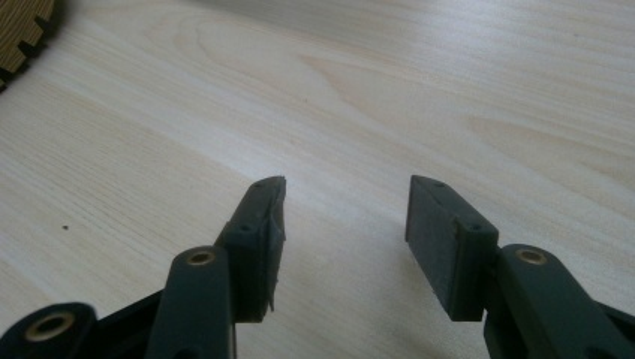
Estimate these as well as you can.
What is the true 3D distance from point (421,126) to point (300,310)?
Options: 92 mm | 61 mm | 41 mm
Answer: 92 mm
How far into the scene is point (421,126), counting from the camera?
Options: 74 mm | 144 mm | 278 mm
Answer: 144 mm
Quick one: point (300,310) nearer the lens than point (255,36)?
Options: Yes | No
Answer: Yes
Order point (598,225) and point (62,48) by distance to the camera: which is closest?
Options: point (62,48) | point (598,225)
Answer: point (598,225)
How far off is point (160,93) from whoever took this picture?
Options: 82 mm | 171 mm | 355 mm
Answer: 171 mm
